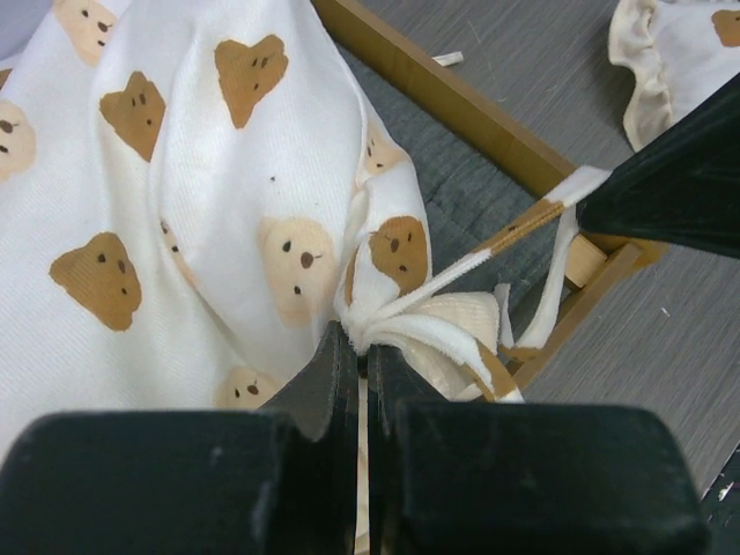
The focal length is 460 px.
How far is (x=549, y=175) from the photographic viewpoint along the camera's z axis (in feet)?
0.952

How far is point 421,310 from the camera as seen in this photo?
0.141 metres

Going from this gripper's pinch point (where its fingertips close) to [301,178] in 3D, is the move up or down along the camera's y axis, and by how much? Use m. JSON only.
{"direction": "up", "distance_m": 0.058}

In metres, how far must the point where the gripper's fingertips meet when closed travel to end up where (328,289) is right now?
0.023

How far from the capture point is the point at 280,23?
0.213 metres

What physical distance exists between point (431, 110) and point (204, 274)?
21.0cm

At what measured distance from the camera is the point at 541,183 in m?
0.300

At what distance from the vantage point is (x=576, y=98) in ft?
1.381

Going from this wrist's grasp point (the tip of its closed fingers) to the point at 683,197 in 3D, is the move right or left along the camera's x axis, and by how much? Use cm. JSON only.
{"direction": "right", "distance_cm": 9.8}

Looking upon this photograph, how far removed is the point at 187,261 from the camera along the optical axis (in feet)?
0.673

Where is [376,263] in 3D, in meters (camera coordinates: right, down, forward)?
(0.002, -0.005, 0.144)

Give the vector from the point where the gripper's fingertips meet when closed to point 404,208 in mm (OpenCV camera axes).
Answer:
(15, -44, 13)

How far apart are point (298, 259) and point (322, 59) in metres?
0.098

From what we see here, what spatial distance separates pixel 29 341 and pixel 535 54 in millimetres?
459

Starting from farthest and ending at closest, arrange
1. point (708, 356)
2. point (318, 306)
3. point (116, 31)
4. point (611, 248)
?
point (708, 356) > point (611, 248) > point (116, 31) > point (318, 306)

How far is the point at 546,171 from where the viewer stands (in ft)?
0.949

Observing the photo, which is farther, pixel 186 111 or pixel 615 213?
pixel 186 111

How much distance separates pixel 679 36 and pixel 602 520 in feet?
1.580

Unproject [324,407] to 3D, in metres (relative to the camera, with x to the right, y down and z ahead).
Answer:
(-0.008, 0.023, 0.080)

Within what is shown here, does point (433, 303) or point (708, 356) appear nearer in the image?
point (433, 303)

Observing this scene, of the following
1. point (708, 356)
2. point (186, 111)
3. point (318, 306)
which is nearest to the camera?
point (318, 306)

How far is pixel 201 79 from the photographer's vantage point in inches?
8.39

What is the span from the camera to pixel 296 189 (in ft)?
0.580

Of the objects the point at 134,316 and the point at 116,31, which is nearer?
the point at 134,316

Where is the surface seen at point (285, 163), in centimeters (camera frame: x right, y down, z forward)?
(-3.5, -4.7, 18.2)

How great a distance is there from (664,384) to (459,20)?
0.380 meters

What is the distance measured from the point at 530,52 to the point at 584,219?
1.151 ft
